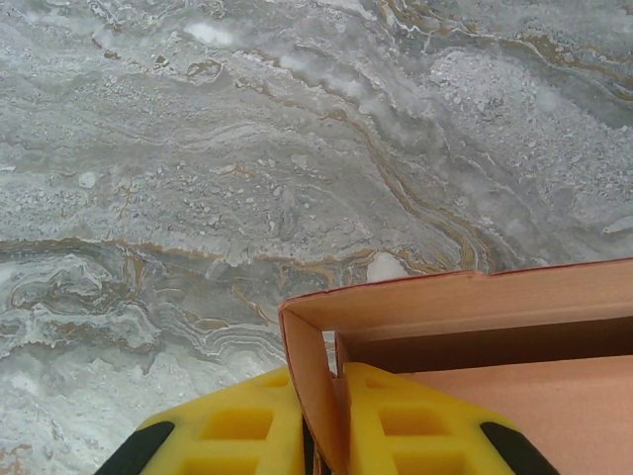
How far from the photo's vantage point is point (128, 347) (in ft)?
0.669

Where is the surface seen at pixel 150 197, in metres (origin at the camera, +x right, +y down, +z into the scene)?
(-0.097, -0.023, 0.220)

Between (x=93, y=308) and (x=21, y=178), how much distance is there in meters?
0.096

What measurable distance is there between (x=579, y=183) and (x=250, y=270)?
0.575ft

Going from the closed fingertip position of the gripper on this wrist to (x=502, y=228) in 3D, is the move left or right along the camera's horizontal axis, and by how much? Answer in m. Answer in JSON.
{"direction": "right", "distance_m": 0.091}

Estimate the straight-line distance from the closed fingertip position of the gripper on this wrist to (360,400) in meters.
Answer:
0.025

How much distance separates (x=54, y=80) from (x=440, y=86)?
0.780 ft

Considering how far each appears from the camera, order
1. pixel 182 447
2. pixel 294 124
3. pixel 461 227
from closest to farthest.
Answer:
pixel 182 447
pixel 461 227
pixel 294 124

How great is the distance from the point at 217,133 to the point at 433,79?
12.7 centimetres

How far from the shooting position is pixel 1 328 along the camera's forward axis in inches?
8.41

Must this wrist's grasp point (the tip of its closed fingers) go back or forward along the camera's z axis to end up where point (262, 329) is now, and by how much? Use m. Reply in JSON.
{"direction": "forward", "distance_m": 0.106}

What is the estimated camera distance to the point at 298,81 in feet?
0.738

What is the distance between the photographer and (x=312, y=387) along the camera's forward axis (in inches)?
2.84

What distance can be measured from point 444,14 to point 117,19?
205mm

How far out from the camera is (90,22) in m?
0.250

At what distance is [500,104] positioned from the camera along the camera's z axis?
21.0 centimetres

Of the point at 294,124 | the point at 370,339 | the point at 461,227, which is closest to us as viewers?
the point at 370,339

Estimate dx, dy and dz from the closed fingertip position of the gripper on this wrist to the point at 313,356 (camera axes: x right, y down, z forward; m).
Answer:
(-0.003, -0.011, -0.014)

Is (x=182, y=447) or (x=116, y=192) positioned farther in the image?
(x=116, y=192)

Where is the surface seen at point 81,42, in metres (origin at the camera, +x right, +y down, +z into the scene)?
(-0.154, -0.126, 0.247)

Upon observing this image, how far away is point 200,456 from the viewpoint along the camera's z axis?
0.188ft

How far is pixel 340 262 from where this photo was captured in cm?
20.1

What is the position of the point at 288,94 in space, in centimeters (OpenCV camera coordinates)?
(-1.9, -8.3, 22.4)

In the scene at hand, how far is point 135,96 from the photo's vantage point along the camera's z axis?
0.235 m

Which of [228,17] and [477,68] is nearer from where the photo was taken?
[477,68]

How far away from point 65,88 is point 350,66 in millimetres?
179
